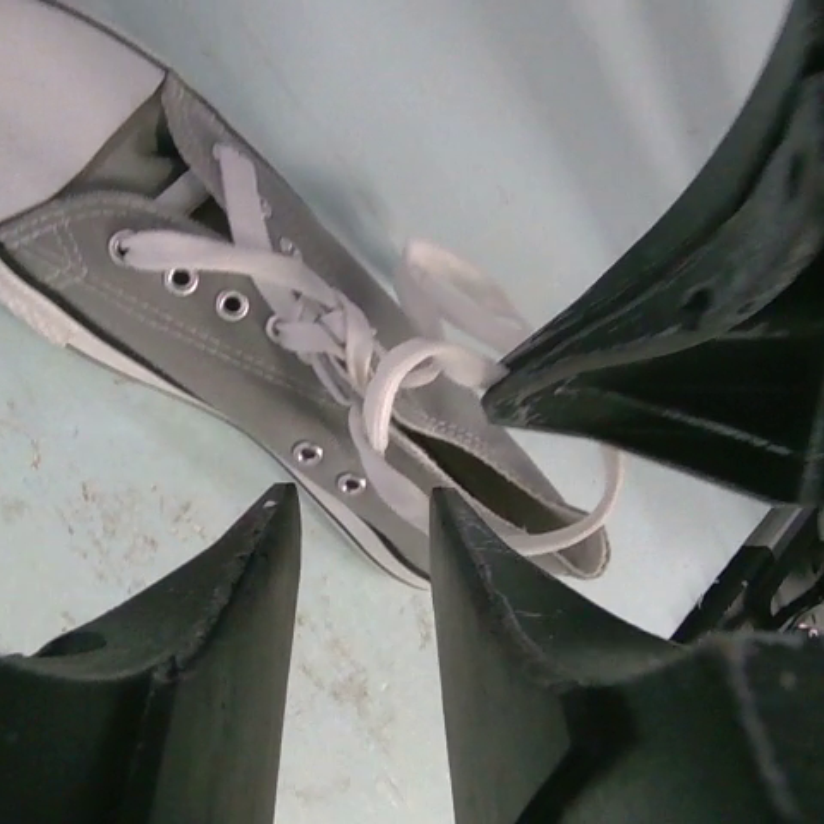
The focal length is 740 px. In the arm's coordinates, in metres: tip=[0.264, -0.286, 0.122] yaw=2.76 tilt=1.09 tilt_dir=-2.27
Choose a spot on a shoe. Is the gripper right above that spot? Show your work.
Shoe: pixel (114, 213)
Where the gripper would land: (185, 502)
Gap right in the image ≈ -0.037 m
Gap up in the image ≈ 0.077 m
Image right, in the arm's axes = (cos(yaw), sin(yaw)) = (cos(2.76), sin(2.76)) = (-0.928, 0.372)
Image up, in the arm's axes = (-sin(yaw), cos(yaw)) = (-0.372, -0.928)
Move = gap right × image right + gap up × image up = -0.037 × (-0.928, 0.372) + 0.077 × (-0.372, -0.928) = (0.006, -0.085) m
Goal = tip + move = (0.264, -0.286) + (0.006, -0.085) = (0.270, -0.371) m
Length of the move = √(0.006² + (-0.085)²) = 0.085 m
Lined up (within 0.02 m)? 0.085 ≥ 0.02, so no
